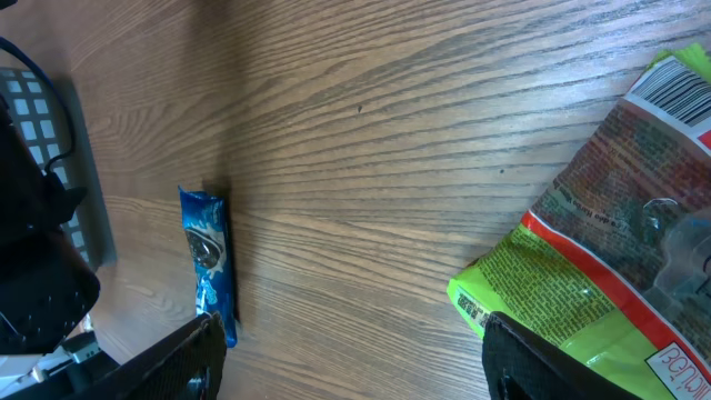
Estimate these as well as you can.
> How far in front of the tool tip does the printed code @ (674, 89) sit along the tool axis, ignoring sideways offset in millimeters? Return JSON.
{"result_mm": 68}
> To get the printed code @ (674, 89) straight ahead of the gripper, up or down in its camera view? Return JSON.
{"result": "up"}
> Sideways distance, fingertips to the printed code @ (674, 89) in millimeters? Return JSON. Use signs: + is left.
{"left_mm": -121}
